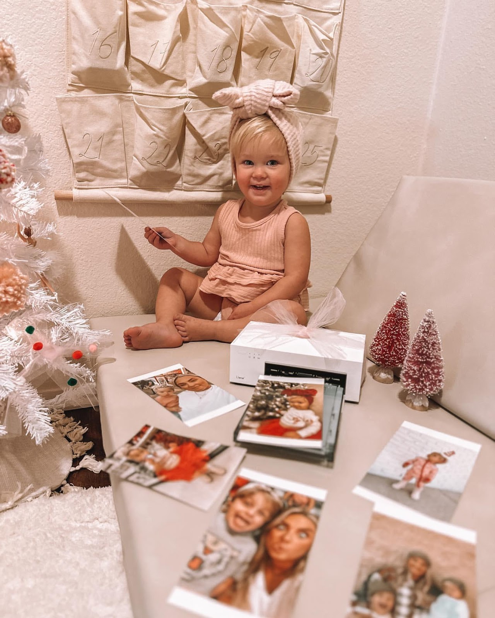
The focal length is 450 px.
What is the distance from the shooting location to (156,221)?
131cm

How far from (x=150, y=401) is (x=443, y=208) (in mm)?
799

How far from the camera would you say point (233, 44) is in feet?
3.84

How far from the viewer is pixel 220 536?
22.9 inches

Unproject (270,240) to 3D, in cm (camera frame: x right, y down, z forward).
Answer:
(6, -18, 120)

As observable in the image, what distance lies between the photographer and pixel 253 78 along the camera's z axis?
4.07 ft

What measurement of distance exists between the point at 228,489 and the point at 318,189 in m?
1.06

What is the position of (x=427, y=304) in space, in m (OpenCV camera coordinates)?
(0.41, -0.01, 1.01)

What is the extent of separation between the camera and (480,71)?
1303 millimetres

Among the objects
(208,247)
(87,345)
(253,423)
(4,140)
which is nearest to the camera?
(253,423)

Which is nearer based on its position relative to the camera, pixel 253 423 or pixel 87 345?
pixel 253 423

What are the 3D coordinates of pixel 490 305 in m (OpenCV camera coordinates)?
(0.49, -0.01, 0.89)

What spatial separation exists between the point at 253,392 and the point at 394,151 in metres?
1.05

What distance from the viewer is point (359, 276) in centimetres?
120

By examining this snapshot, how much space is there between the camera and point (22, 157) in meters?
0.95

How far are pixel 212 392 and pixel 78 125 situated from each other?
0.76 m

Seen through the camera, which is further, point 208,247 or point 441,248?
point 208,247

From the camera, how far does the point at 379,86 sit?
142 centimetres

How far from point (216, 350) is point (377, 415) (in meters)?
0.43

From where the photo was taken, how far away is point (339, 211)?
1521 millimetres

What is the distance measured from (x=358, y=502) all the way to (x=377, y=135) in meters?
1.22

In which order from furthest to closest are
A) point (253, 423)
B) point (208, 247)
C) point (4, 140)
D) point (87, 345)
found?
point (208, 247) → point (87, 345) → point (4, 140) → point (253, 423)

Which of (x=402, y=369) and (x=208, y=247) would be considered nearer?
(x=402, y=369)
